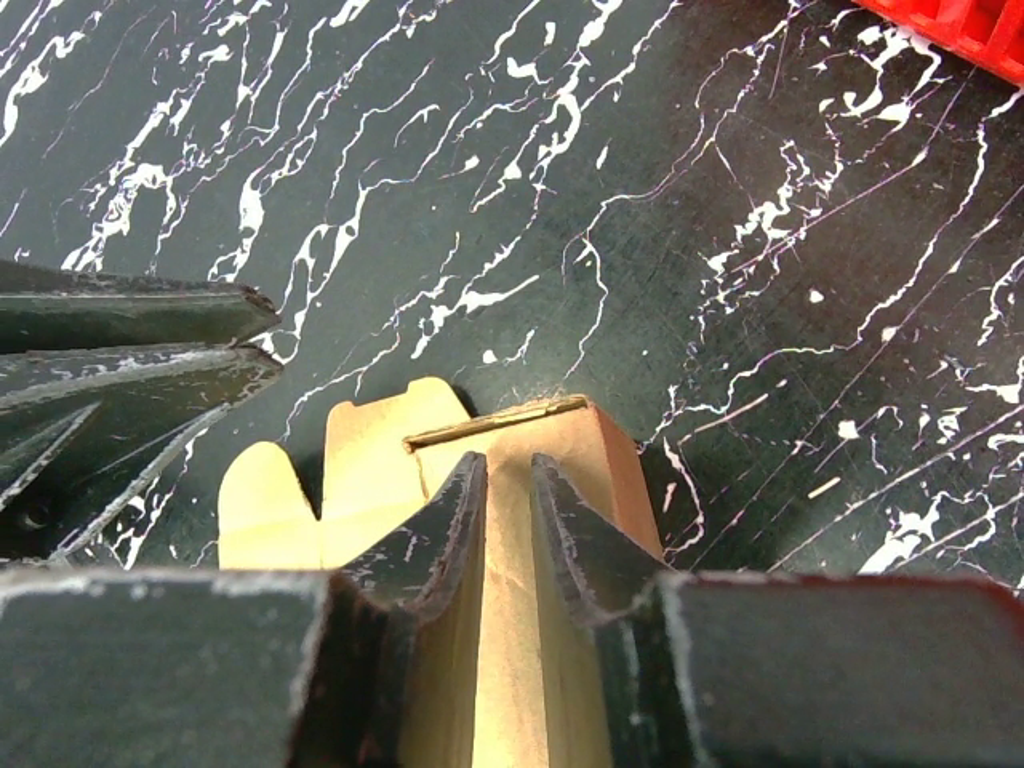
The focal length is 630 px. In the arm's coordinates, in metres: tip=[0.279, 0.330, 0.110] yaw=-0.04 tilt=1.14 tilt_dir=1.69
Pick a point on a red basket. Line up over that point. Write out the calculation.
Red basket: pixel (983, 31)
Going straight down, the gripper lands at: (520, 475)
Gap right in the image ≈ 0.137 m
Gap up in the image ≈ 0.141 m
Image right, in the arm's axes = (cos(yaw), sin(yaw)) = (cos(-0.04), sin(-0.04)) = (0.999, -0.040)
Image up, in the arm's axes = (-sin(yaw), cos(yaw)) = (0.040, 0.999)
Move = gap right × image right + gap up × image up = 0.137 × (0.999, -0.040) + 0.141 × (0.040, 0.999) = (0.143, 0.135) m
New position = tip + move = (0.279, 0.330) + (0.143, 0.135) = (0.422, 0.465) m
Length of the move = √(0.143² + 0.135²) = 0.197 m
Already lined up (within 0.02 m)? 0.197 ≥ 0.02, so no
